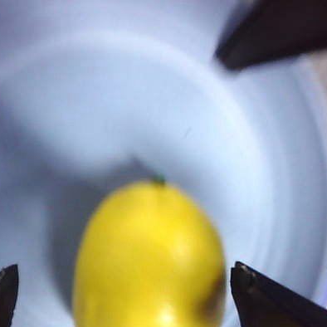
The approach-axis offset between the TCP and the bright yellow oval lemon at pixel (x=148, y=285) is 0.6 cm.
